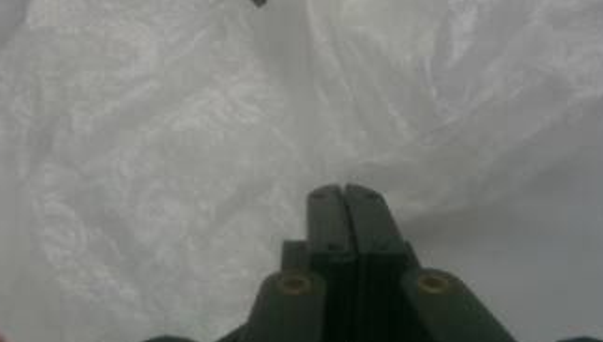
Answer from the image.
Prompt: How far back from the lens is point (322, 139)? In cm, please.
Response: 15.0

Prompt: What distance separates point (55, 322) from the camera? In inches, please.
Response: 5.4

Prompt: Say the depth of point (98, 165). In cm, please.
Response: 16.4

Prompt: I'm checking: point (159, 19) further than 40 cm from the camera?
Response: No.

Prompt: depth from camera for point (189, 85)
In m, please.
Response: 0.170

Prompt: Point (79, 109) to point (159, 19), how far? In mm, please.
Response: 51

